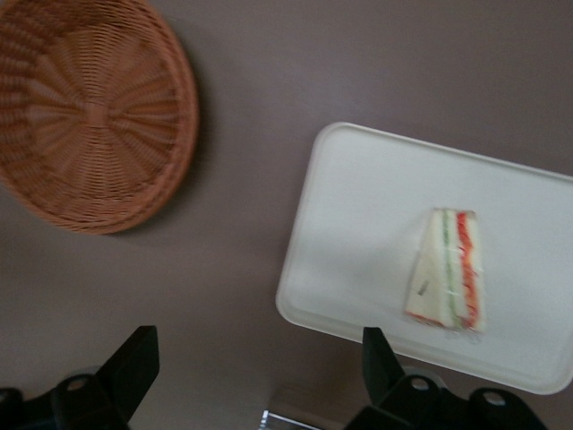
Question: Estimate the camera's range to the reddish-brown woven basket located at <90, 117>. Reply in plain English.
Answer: The distance from the camera to the reddish-brown woven basket located at <90, 117> is 449 mm.

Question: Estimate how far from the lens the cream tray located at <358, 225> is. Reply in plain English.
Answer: The distance from the camera to the cream tray located at <358, 225> is 436 mm.

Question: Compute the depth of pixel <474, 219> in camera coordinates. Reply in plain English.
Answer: Seen from the camera, pixel <474, 219> lies at a depth of 415 mm.

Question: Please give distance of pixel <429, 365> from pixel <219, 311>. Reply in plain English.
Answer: In the real scene, pixel <429, 365> and pixel <219, 311> are separated by 290 mm, point to point.

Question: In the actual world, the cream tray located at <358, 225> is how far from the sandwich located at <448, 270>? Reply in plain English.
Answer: In the real scene, the cream tray located at <358, 225> and the sandwich located at <448, 270> are separated by 121 mm, point to point.

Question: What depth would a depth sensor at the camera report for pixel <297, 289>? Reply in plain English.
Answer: The camera sees pixel <297, 289> at a depth of 460 mm.

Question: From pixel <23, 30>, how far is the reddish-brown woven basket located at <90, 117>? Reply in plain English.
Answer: The straight-line distance between pixel <23, 30> and the reddish-brown woven basket located at <90, 117> is 119 mm.

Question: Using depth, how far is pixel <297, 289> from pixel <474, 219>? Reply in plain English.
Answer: The segment joining pixel <297, 289> and pixel <474, 219> has a length of 235 mm.

